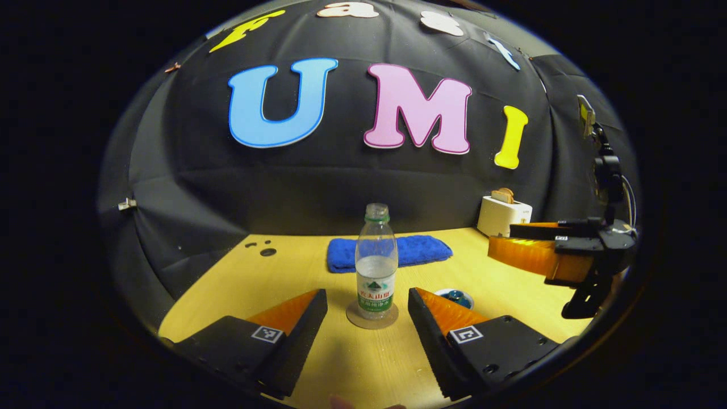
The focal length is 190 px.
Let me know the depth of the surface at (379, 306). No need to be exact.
26 cm.

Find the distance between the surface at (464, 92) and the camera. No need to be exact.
44 cm.

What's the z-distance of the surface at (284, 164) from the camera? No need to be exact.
47 cm.

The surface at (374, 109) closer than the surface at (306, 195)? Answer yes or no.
Yes.

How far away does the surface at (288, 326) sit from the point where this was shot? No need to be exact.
8 cm.

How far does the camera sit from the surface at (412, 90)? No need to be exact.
42 cm.

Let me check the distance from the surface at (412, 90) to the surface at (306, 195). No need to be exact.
49 cm.

